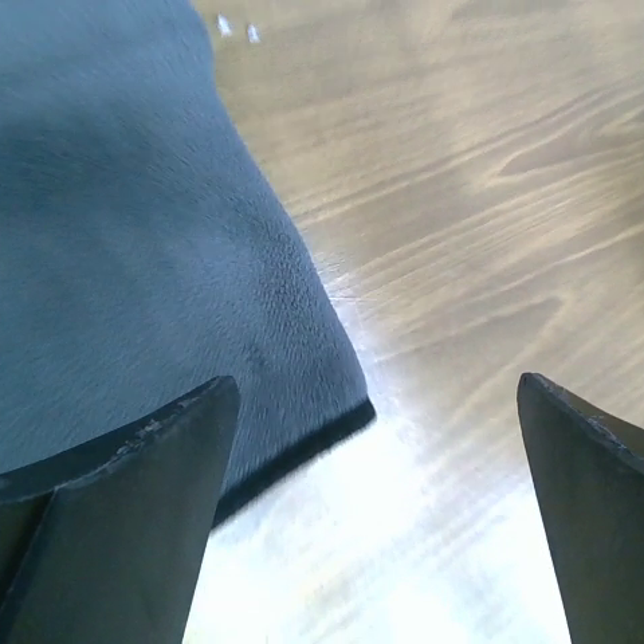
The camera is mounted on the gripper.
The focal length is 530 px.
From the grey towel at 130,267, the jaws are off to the right as seen in the photo.
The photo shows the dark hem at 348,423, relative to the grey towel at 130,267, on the right.
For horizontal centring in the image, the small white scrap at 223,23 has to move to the right.
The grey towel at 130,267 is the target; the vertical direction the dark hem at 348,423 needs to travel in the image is up.
